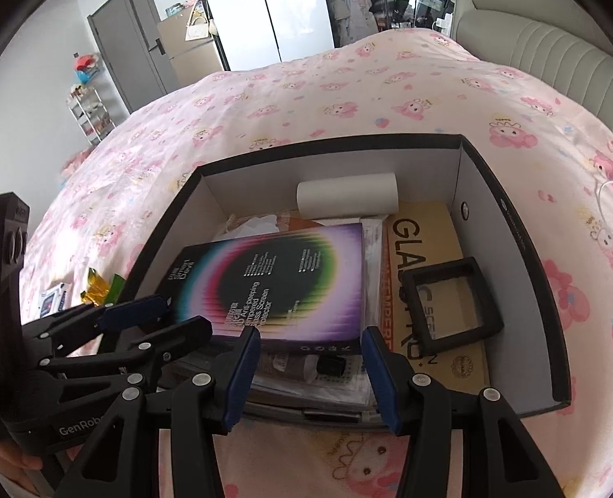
Tell me which of point 231,197 and point 248,289 is more distant from the lens.

point 231,197

Tell me which of point 224,265 and point 206,87 is more distant from the lens.

point 206,87

Tell me which of point 145,348 and point 449,241 is more distant from the lens.

point 449,241

Depth reading at point 299,400? Answer in millimetres. No need to be exact. Just the number.

151

How far is point 299,400 to point 206,87? Answer in millimetres. No need to be exact. Just the number.

1055

Report the point-to-point distance between point 145,348 and point 224,265. Answer in millimetres. No need to be exact. Just the number.

110

